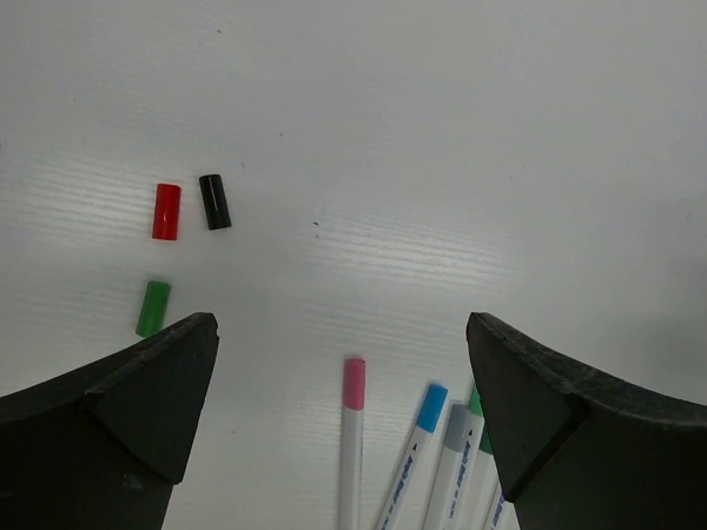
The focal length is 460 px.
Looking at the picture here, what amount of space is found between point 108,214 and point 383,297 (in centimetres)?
16.6

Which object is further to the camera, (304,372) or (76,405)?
(304,372)

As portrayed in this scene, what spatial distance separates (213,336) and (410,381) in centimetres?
19.0

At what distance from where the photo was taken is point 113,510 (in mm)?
88

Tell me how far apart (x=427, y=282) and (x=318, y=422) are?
11.4cm

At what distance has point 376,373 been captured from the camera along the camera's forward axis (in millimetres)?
300

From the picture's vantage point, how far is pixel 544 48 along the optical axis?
32.4 centimetres

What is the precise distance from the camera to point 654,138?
36.2cm

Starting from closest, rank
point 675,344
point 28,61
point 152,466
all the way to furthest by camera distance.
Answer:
point 152,466
point 28,61
point 675,344

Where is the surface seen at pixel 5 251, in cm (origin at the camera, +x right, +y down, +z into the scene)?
(-17.6, -0.7, 23.2)

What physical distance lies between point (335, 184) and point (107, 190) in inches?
4.94

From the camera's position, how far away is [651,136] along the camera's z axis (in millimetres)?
361

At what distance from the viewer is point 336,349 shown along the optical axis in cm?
29.1

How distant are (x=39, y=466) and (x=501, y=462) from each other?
9.9 centimetres

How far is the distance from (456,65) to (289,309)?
193mm

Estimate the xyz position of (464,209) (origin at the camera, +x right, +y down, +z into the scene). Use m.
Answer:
(0.076, -0.038, 0.312)

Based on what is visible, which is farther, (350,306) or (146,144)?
(350,306)

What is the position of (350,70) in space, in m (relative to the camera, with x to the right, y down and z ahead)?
(-0.002, -0.119, 0.281)

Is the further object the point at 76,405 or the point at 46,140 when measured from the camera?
the point at 46,140

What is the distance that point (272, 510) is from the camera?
28.5cm

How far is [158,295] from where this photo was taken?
251 mm

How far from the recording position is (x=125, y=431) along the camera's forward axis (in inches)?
3.64

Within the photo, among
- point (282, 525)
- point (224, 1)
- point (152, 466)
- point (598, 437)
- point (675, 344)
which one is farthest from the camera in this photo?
point (675, 344)
